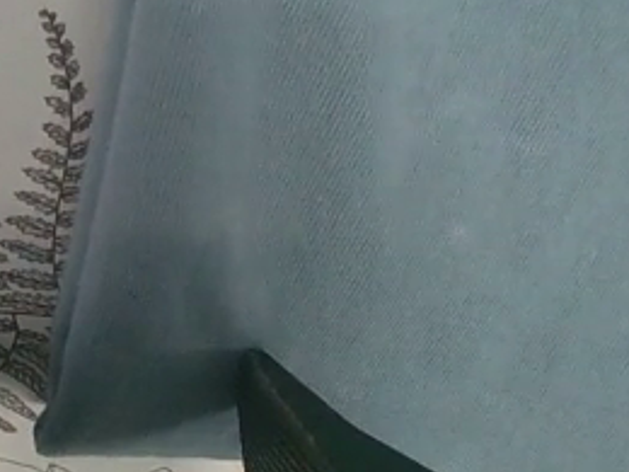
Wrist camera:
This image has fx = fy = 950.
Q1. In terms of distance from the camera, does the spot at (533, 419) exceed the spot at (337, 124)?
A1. yep

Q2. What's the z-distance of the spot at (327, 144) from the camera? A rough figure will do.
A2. I'd estimate 13 cm.

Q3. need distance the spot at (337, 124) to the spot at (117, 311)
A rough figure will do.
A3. roughly 4 cm

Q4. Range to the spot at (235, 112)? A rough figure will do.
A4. Around 12 cm.

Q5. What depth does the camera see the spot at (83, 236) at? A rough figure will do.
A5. That's 13 cm.

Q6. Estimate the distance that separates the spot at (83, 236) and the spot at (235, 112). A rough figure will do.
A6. Roughly 3 cm in a straight line.

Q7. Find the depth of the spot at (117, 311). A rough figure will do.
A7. I'd estimate 13 cm.

